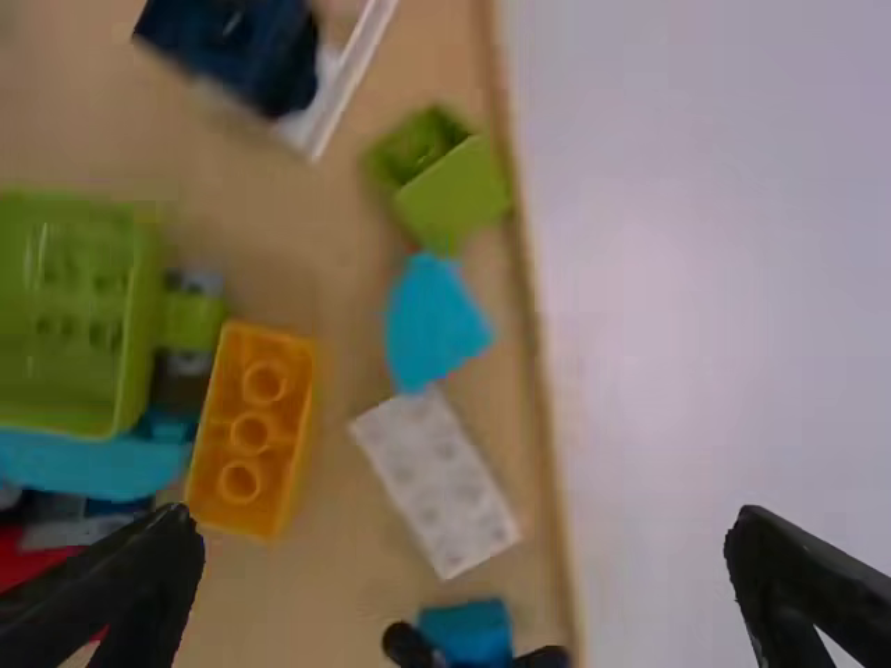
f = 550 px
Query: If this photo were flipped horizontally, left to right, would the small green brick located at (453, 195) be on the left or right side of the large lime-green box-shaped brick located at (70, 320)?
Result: left
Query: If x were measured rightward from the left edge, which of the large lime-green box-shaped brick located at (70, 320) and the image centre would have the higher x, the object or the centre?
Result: the centre
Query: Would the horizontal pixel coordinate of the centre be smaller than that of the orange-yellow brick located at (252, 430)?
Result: no
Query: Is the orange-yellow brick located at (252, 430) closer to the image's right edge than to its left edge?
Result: no
